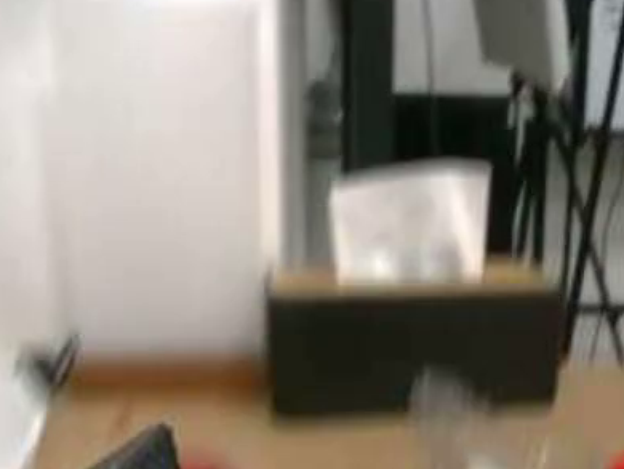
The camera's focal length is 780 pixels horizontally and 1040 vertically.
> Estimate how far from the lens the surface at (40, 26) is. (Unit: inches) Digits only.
25.5
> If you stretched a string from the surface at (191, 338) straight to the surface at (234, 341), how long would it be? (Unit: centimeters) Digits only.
3.3
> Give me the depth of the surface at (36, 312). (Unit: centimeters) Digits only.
67.3
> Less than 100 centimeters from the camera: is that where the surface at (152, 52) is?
yep
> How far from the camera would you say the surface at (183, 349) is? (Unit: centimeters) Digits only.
63.5
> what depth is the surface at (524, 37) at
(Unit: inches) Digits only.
48.2
